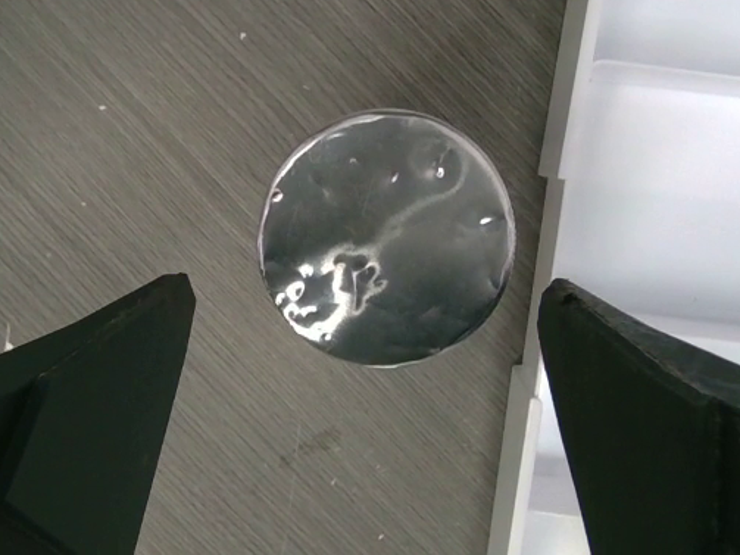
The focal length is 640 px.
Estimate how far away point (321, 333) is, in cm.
14.1
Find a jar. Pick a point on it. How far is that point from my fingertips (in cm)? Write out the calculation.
Where the fingertips would meet: at (358, 286), depth ≈ 14.9 cm
Jar: at (389, 236), depth ≈ 13.8 cm
Forward = object depth - fingertip depth = 13.8 - 14.9 = -1.1 cm
Right of the fingertips ≈ 0.7 cm
Down from the fingertips ≈ -1.2 cm
Total distance = √(forward² + right² + down²) = √((-1.1)² + 0.7² + (-1.2)²) = 1.8 cm
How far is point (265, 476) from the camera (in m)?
0.300
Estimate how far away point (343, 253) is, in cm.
13.9
